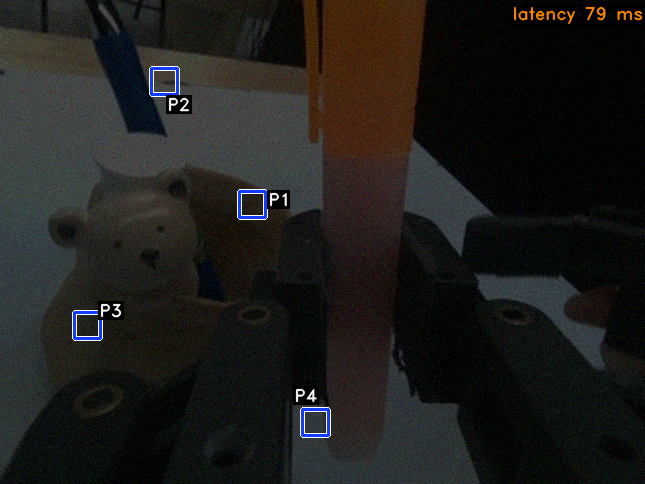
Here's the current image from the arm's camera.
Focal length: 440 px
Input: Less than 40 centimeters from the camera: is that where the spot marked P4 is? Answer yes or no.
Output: yes
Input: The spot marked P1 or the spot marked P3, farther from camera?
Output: the spot marked P1
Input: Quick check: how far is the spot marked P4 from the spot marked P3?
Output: about 11.6 centimeters
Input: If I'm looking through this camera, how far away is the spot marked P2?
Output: about 40.0 centimeters
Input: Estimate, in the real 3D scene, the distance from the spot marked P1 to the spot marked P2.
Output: about 28.4 centimeters
